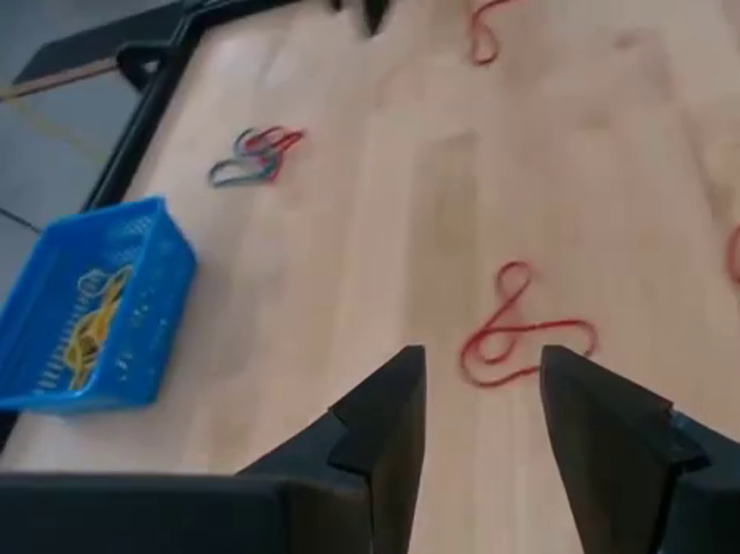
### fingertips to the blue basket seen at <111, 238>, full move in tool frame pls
Left by 26.7 cm, down by 4.3 cm, forward by 28.7 cm

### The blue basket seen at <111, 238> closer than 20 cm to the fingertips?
No

